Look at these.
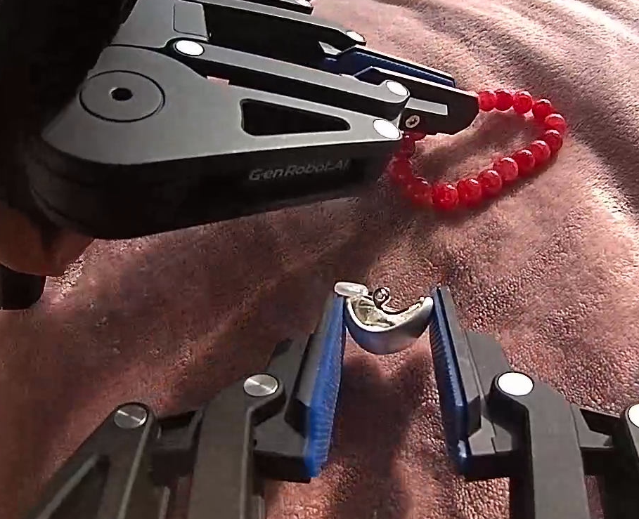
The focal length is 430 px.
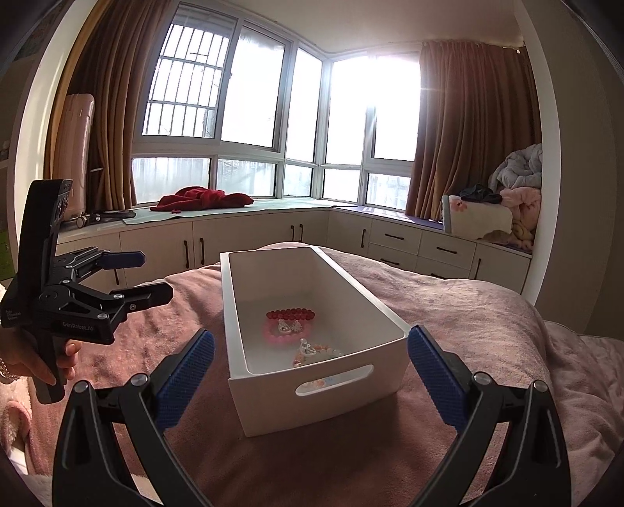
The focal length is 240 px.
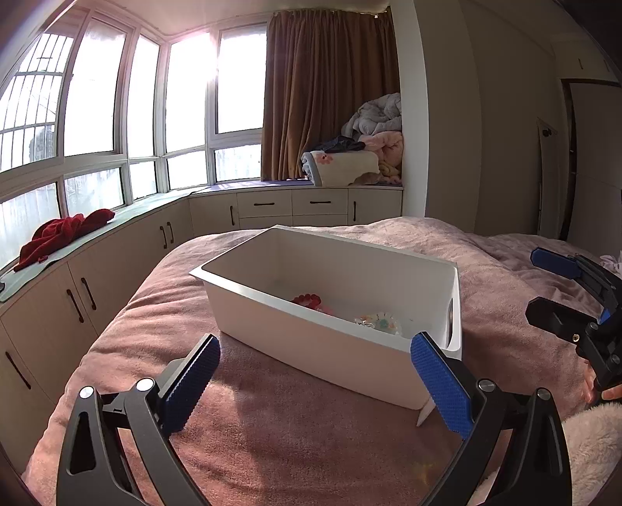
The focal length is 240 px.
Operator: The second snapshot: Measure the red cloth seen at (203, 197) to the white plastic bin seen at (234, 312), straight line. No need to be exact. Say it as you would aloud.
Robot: Forty-six inches.
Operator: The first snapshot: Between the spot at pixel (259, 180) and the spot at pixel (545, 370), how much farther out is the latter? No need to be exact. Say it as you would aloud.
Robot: One inch.
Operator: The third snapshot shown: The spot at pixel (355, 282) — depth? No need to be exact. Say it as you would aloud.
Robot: Fourteen inches.
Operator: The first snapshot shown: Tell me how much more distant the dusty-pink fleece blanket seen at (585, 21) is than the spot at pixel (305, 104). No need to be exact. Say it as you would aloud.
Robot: Four inches.
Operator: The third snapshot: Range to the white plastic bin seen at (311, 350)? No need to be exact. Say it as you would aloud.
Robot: Nine inches.
